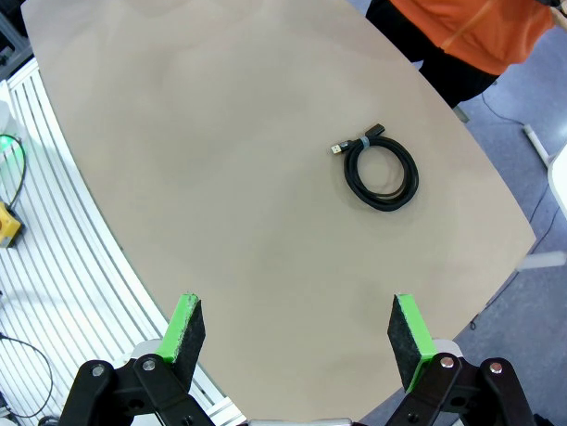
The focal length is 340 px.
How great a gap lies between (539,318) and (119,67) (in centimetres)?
203.0

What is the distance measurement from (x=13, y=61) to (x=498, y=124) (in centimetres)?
291.2

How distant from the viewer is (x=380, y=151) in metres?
0.527

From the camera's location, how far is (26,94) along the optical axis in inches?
26.59

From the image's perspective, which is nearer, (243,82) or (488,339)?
(243,82)

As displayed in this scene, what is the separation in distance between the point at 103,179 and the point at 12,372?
1.813 ft

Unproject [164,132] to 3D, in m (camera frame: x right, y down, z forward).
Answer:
(-0.192, -0.131, 0.513)

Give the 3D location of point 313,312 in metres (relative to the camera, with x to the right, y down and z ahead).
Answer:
(0.044, 0.143, 0.472)

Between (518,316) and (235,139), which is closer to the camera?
(235,139)

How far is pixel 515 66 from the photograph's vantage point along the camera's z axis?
5.492 feet

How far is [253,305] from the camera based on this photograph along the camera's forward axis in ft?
1.540

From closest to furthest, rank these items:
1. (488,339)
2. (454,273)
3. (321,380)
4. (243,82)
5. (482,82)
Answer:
(321,380), (454,273), (243,82), (482,82), (488,339)

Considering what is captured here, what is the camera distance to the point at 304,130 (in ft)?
1.726

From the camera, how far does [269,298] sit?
0.473m

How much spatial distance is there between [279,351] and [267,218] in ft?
0.639

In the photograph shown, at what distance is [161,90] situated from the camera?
52.8 cm

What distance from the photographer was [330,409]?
44.4cm

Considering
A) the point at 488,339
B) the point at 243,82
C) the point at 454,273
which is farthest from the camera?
the point at 488,339

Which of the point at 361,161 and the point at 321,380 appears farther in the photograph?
the point at 361,161

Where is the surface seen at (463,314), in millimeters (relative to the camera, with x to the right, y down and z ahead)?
(297, 164, 484)

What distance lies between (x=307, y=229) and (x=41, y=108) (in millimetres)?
729

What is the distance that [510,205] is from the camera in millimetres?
527

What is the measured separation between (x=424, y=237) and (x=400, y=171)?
0.113 m
